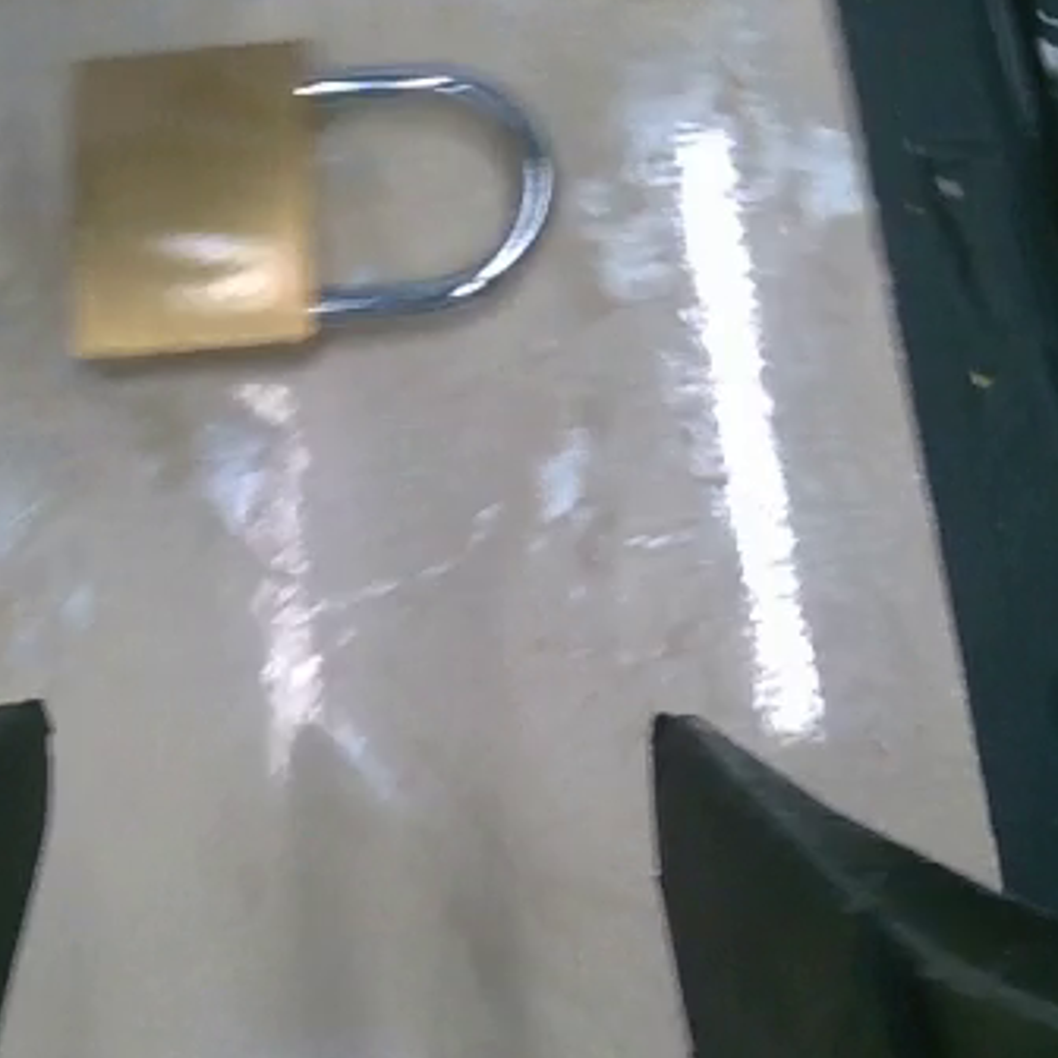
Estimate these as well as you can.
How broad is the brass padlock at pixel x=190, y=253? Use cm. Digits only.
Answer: 5.9
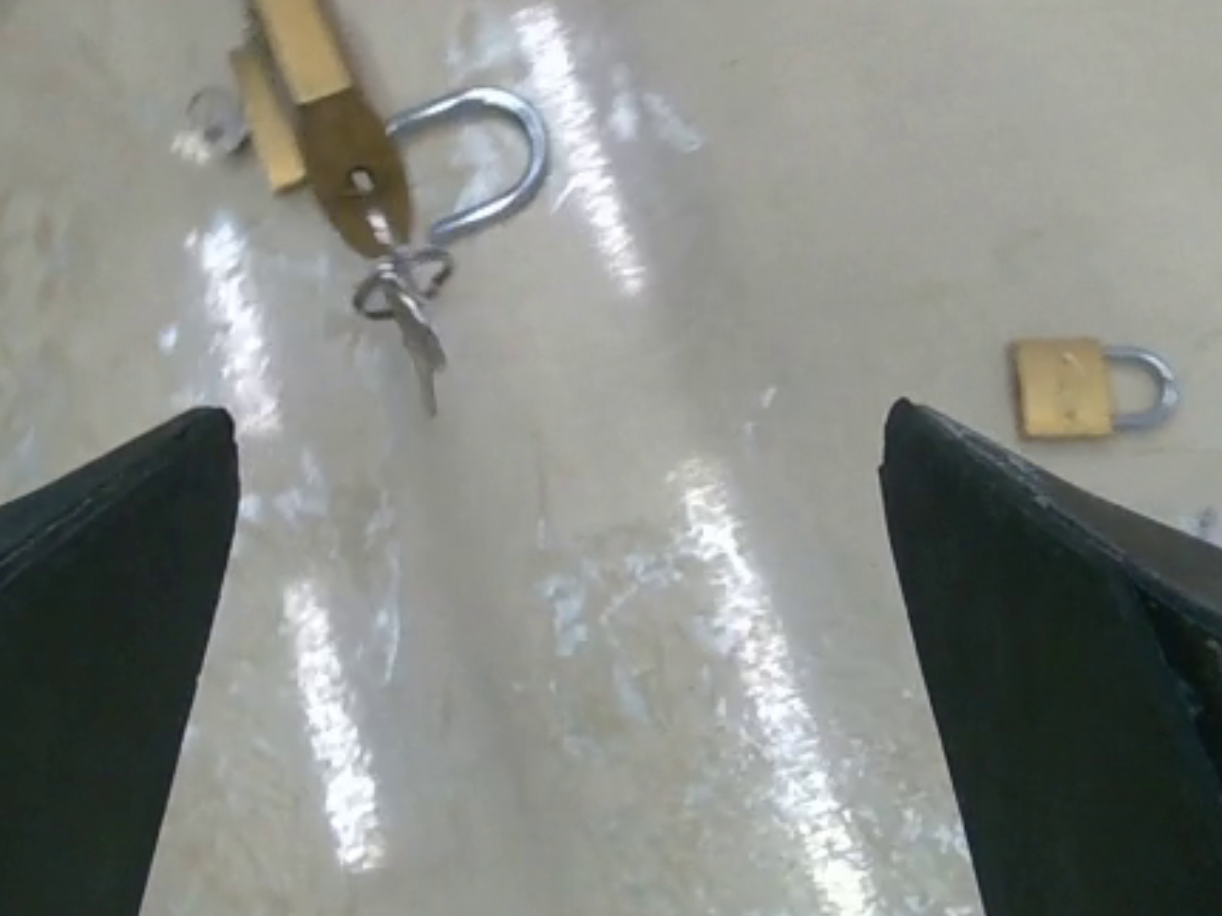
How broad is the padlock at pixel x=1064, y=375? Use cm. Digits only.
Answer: 3.6
